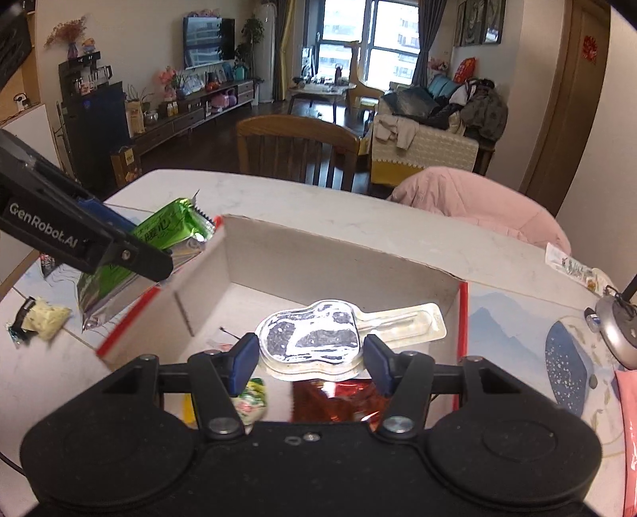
For the point at (446, 32) and the point at (445, 280), which is farther from the camera?
Answer:
point at (446, 32)
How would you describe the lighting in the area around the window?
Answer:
Bright daylight enters through the window, leaving the view outside overexposed.
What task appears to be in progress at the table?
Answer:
Sorting packaged snacks using a box
How far is the point at (298, 251) from where the picture was taken? I need it in centimetres.
Answer:
32
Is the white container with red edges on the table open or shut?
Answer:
Open at the top
which of the point at (234, 203) and the dark paw-shaped lollipop at (315, 338) does the camera see from farther away
Answer:
point at (234, 203)
Please compare the point at (448, 503) and the point at (313, 19) and say which is nearer to the camera.
Answer:
point at (448, 503)
